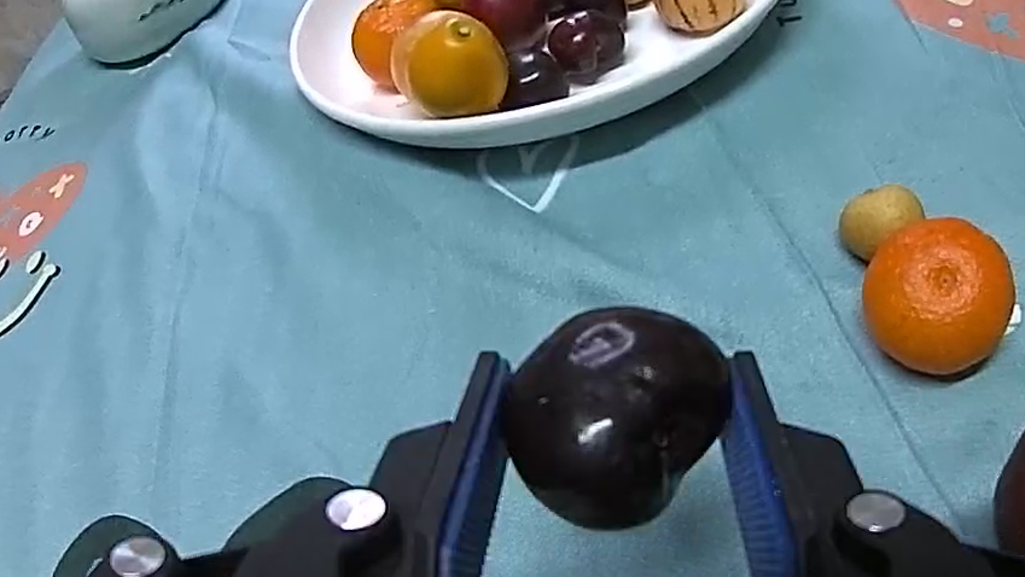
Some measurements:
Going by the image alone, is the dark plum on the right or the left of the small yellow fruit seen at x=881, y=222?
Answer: left
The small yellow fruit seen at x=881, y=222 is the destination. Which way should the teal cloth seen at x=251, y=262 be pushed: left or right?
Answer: right
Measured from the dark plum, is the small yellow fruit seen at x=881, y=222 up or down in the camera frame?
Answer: up
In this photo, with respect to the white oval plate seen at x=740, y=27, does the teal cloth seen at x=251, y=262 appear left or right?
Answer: left
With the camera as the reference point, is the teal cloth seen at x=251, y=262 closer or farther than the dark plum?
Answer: farther
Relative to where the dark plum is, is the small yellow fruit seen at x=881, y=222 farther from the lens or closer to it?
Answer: farther
